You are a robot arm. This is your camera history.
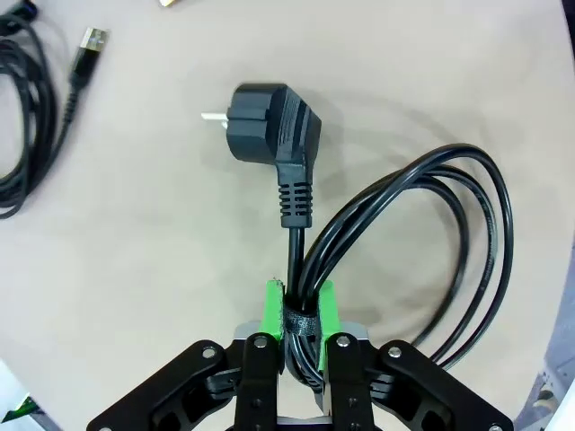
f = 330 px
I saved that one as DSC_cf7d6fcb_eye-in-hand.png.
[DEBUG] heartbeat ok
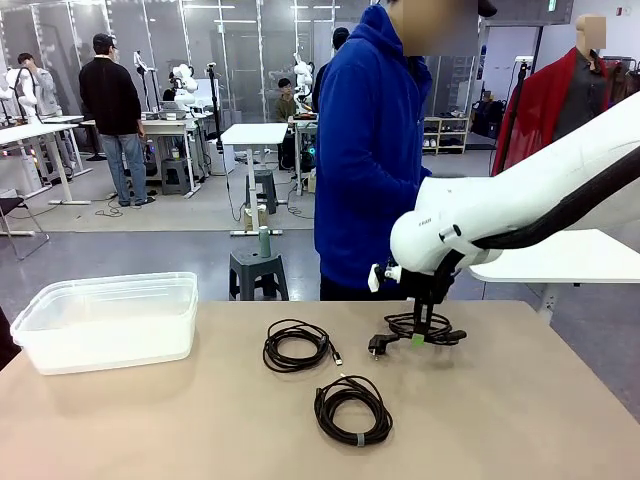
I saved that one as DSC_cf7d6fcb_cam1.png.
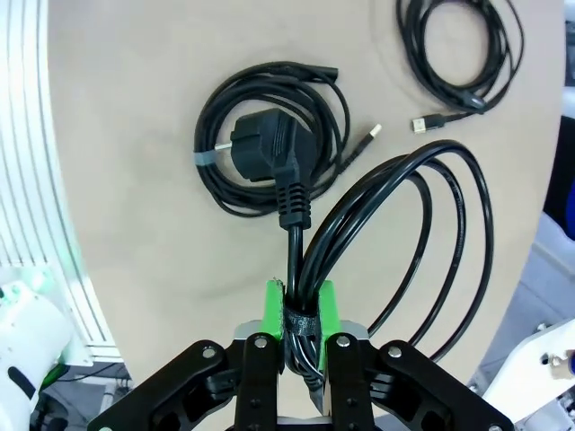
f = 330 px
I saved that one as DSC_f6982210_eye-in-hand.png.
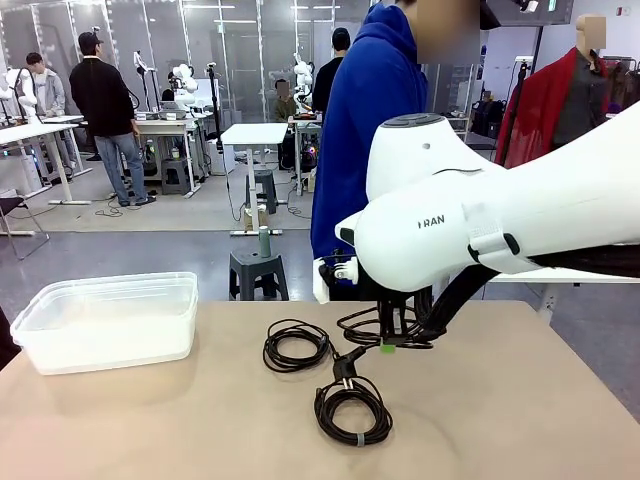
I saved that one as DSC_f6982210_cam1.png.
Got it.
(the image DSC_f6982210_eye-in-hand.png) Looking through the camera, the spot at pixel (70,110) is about 0.233 metres away.
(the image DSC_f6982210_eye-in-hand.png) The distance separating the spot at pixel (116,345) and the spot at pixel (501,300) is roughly 0.572 metres.
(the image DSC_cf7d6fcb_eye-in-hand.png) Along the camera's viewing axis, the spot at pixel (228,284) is 0.202 metres out.
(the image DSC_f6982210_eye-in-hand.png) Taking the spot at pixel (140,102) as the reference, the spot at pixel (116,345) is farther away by 0.107 metres.
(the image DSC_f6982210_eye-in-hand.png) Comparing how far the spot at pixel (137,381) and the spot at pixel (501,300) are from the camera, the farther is the spot at pixel (501,300).
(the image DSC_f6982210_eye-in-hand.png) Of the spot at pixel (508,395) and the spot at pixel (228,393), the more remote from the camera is the spot at pixel (508,395).
